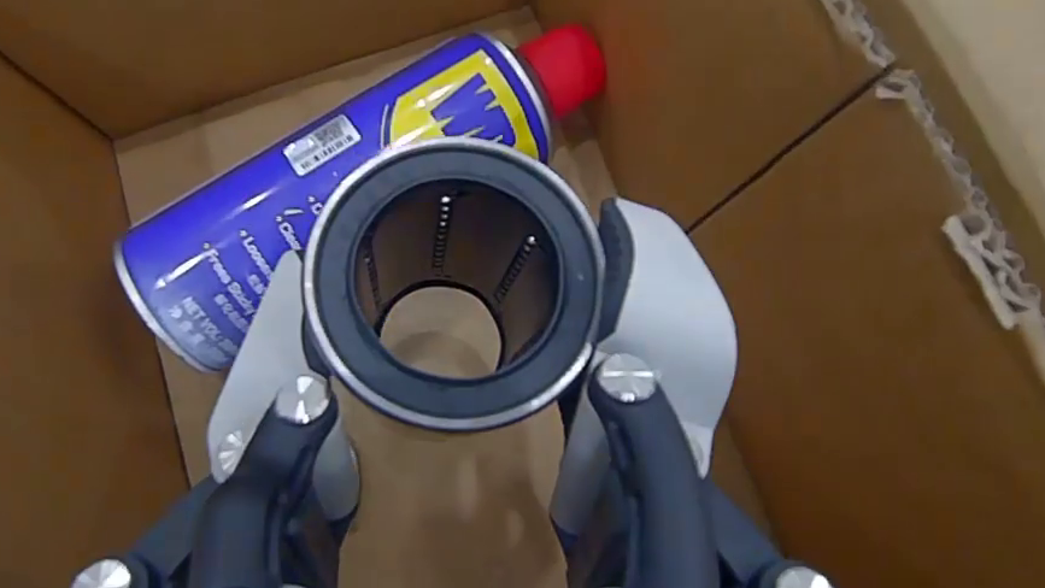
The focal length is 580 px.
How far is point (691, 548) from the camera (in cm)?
6.6
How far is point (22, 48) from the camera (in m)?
0.207
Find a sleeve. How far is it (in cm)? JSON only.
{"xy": [339, 295], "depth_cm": 9.7}
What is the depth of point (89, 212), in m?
0.225
